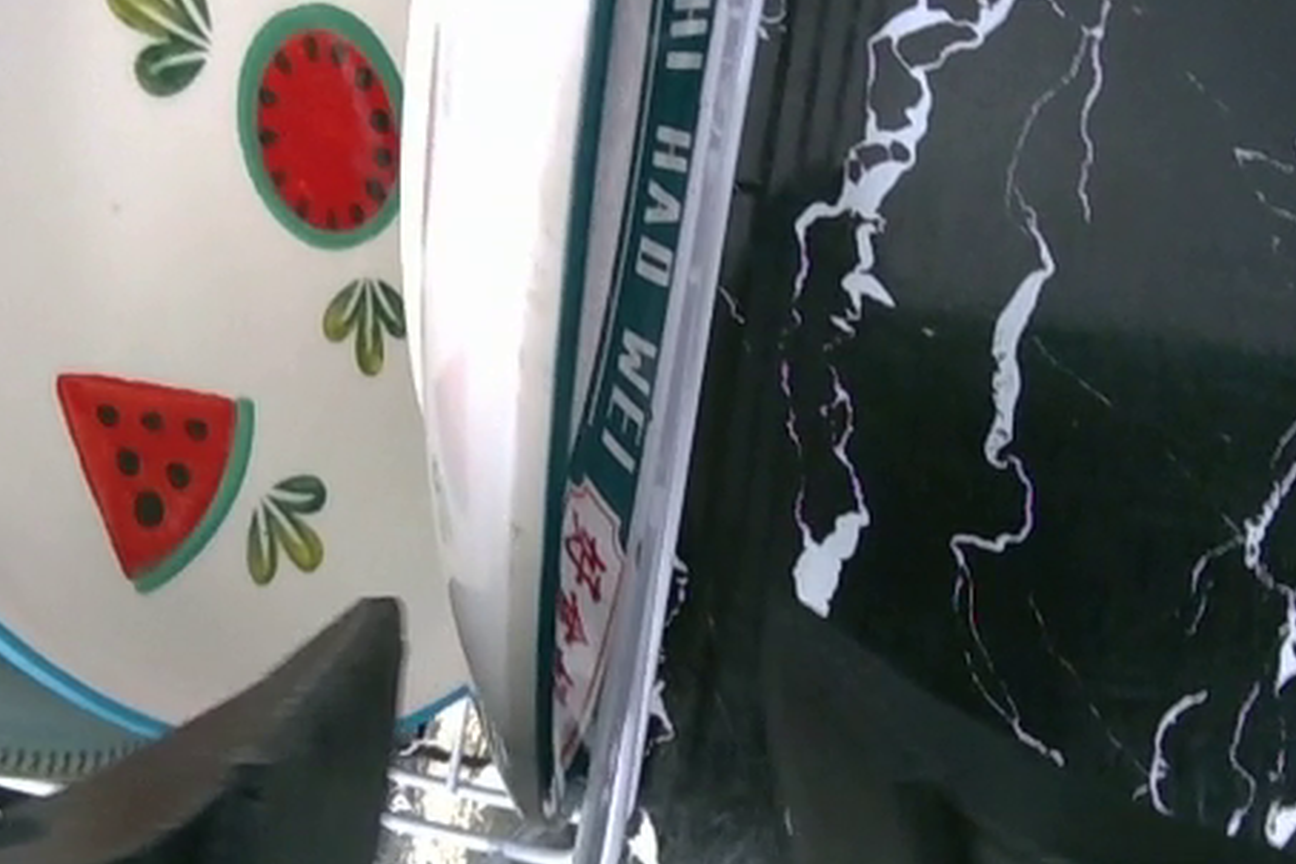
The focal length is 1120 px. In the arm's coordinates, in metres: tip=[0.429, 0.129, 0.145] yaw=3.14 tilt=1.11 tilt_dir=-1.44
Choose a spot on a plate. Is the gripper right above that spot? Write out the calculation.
Plate: at (41, 55)
Going straight down, the gripper lands at: (735, 675)
Error right in the image: about -0.066 m
Error up in the image: about 0.076 m
Image right, in the arm's axes = (cos(yaw), sin(yaw)) = (cos(3.14), sin(3.14)) = (-1.000, 0.002)
Image up, in the arm's axes = (-sin(yaw), cos(yaw)) = (-0.002, -1.000)
Move = error right * image right + error up * image up = -0.066 * (-1.000, 0.002) + 0.076 * (-0.002, -1.000) = (0.066, -0.076) m
Target = tip + move = (0.429, 0.129) + (0.066, -0.076) = (0.495, 0.053) m
Distance to move = sqrt(0.066^2 + (-0.076)^2) = 0.101 m
Lined up (within 0.02 m)? 0.101 >= 0.02, so no
